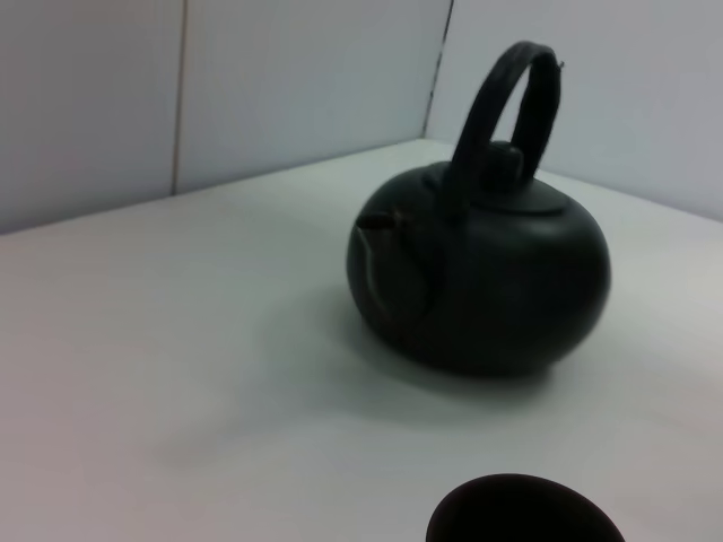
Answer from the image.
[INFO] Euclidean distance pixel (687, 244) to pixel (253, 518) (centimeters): 50.5
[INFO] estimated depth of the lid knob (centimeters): 33.0
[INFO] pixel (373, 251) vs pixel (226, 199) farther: pixel (226, 199)
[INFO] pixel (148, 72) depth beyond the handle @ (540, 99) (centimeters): 9.6
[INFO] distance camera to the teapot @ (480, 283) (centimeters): 30.5
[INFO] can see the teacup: NO
